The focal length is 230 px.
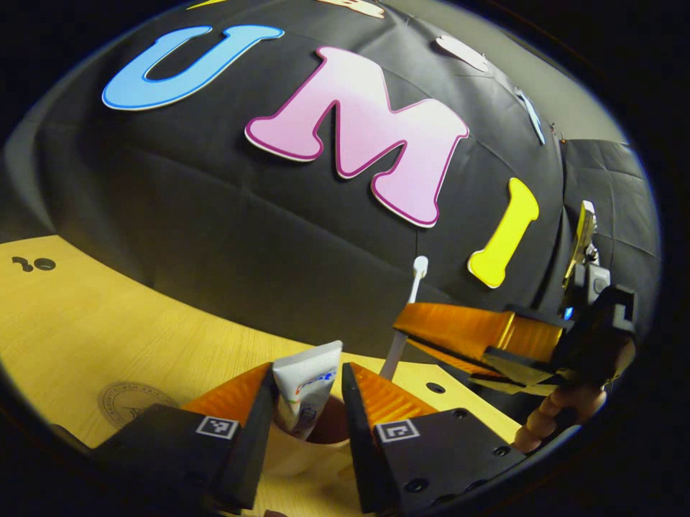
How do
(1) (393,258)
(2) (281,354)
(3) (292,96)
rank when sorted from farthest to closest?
1. (1) (393,258)
2. (2) (281,354)
3. (3) (292,96)

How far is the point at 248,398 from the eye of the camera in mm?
81

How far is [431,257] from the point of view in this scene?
43.9cm

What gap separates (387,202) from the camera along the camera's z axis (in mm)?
369

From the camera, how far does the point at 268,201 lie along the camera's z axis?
1.043 feet

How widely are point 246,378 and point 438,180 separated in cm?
43.8

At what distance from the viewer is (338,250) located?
378 mm

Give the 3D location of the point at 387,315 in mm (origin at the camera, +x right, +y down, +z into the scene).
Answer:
(92, 135, 465)

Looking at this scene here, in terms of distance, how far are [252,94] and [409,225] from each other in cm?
36.5

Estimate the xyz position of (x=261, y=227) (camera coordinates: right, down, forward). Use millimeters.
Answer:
(-127, -54, 332)

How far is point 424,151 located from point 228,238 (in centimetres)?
37.9

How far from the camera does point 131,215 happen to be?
262 mm

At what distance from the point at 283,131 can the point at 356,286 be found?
1.052ft

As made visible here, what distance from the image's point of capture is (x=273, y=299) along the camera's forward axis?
389mm

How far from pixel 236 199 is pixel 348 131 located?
0.212 meters

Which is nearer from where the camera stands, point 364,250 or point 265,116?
point 265,116

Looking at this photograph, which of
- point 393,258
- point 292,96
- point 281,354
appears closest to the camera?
point 292,96

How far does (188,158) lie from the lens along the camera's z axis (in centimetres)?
25.5

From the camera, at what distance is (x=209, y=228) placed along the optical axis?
31.1 cm

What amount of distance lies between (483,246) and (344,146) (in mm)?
401

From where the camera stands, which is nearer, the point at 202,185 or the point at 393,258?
the point at 202,185

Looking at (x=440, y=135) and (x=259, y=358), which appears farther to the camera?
(x=440, y=135)

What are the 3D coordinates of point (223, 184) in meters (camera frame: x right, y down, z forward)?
(-0.176, -0.126, 0.289)
